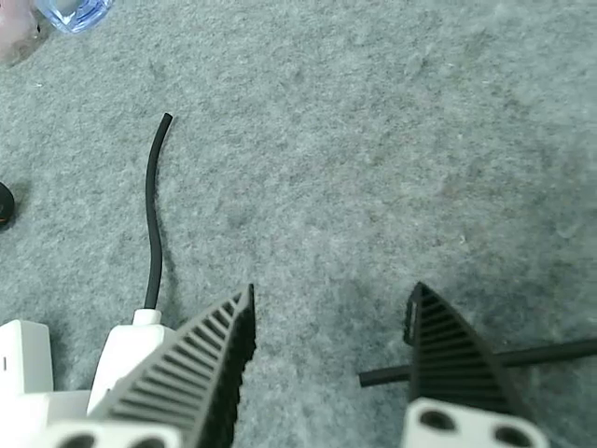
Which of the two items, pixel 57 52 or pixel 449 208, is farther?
pixel 57 52

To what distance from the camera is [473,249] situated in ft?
0.550

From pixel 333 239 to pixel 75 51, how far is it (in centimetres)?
29.1

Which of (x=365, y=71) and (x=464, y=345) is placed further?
(x=365, y=71)

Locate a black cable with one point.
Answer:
(551, 354)

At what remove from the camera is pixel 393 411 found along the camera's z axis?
0.499ft

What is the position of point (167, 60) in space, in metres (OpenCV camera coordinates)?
(-0.090, -0.115, 0.295)

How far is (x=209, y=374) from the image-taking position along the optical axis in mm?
91

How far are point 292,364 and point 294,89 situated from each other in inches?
5.94

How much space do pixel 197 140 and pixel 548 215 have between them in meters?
0.184

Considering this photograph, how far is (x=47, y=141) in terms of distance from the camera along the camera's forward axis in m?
0.302

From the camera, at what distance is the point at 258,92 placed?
249 mm

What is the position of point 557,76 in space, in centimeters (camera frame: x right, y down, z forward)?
(11.7, -6.6, 18.9)

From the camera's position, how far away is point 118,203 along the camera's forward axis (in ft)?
0.815

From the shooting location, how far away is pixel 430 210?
0.181m

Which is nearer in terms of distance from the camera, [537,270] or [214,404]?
[214,404]

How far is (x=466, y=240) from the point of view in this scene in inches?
6.70

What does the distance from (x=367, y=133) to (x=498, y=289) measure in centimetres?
9.5
